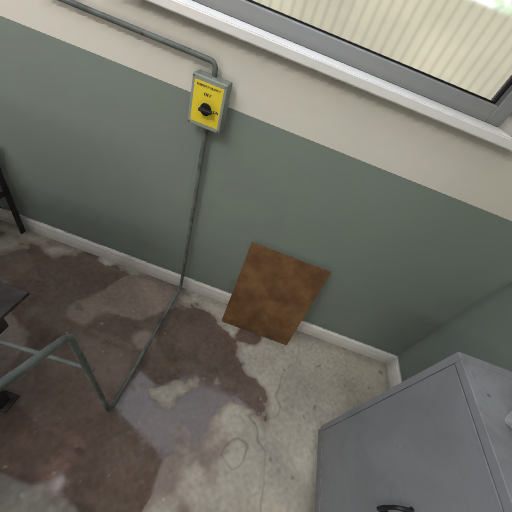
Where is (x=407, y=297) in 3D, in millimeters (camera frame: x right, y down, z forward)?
(762, 209, 1369)

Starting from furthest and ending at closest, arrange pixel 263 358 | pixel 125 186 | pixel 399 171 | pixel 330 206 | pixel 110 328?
pixel 263 358 → pixel 110 328 → pixel 125 186 → pixel 330 206 → pixel 399 171

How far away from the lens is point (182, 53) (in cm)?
89.1

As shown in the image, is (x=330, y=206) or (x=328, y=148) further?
(x=330, y=206)

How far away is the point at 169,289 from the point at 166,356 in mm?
421

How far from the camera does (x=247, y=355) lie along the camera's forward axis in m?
1.529

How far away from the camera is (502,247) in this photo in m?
1.085

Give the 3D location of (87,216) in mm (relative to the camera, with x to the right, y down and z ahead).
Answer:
(-926, -217, 1497)

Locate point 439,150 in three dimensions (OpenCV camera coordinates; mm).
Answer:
(614, -353, 911)

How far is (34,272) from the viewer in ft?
4.927

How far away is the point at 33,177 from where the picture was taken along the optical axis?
1396mm

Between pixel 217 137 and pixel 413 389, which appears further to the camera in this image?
pixel 217 137

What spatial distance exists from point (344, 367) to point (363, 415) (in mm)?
616

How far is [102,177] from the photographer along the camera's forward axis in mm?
1298

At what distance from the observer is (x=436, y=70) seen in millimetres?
2118

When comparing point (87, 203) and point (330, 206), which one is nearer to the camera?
point (330, 206)

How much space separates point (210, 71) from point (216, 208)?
53.6 cm

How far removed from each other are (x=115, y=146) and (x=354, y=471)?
1589 millimetres

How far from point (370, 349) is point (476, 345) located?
578 millimetres

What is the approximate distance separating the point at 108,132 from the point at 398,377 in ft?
6.458

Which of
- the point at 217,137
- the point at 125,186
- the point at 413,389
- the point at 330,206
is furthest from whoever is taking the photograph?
the point at 125,186

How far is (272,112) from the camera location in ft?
3.109

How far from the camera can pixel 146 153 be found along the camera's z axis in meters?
1.162
